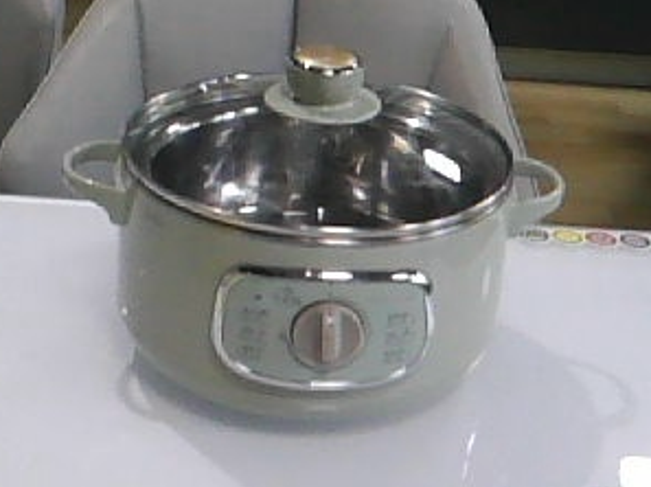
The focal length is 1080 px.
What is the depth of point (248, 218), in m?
0.572
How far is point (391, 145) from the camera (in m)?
0.632
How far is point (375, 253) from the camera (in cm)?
57.0
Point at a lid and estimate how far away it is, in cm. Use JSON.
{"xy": [321, 156], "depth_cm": 61.8}
